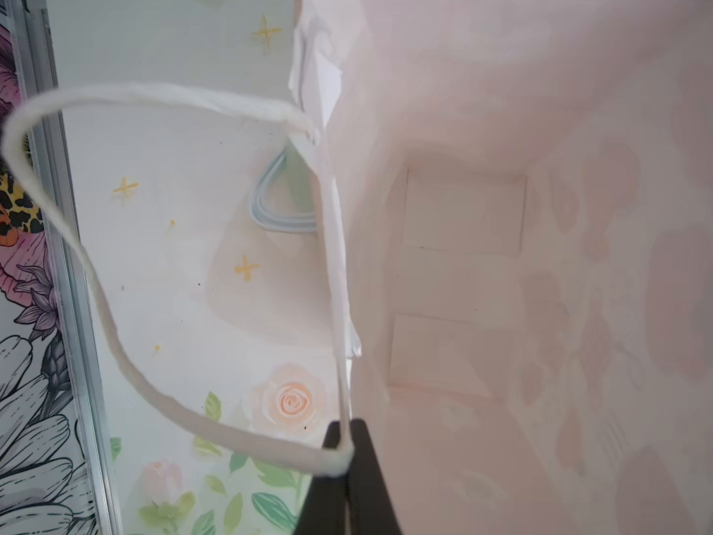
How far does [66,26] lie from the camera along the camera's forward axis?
29.7 centimetres

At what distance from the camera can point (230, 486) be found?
1.096ft

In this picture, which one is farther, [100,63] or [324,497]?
[100,63]

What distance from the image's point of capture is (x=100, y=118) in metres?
0.304

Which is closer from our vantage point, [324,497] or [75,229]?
[324,497]

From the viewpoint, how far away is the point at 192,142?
0.312 meters

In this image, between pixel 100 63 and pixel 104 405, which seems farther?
pixel 104 405

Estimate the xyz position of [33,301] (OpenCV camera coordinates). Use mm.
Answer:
(-324, 32, 324)

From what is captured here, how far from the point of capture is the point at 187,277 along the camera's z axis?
31.9 centimetres

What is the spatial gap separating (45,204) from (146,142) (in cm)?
13.6

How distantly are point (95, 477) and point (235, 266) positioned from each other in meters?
0.267

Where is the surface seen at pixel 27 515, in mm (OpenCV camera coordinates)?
(-292, 206, 294)

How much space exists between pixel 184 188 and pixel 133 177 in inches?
1.91

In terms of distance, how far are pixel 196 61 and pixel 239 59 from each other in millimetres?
41

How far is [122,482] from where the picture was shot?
0.327m

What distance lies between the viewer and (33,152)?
0.322 m

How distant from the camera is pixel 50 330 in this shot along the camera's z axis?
0.340 metres
